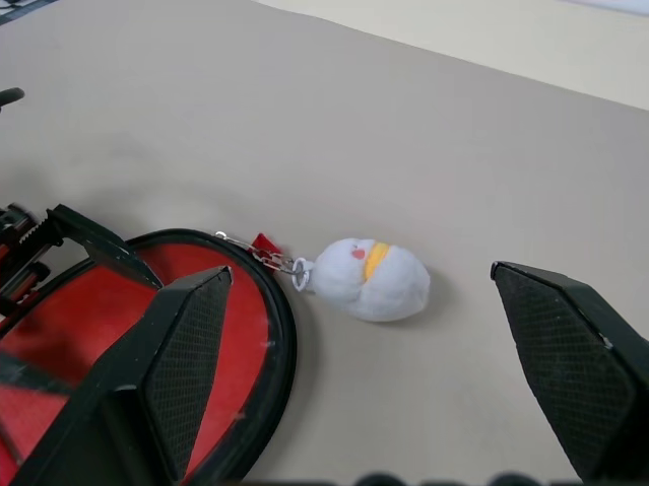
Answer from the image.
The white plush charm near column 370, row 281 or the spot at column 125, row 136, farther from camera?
the spot at column 125, row 136
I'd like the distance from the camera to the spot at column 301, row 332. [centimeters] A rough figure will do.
around 24 cm
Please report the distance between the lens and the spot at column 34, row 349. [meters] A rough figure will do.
around 0.24 m
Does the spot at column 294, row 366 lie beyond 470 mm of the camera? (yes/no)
no
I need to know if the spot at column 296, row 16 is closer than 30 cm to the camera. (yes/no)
no
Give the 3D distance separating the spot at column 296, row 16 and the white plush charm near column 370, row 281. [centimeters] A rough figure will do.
around 45 cm
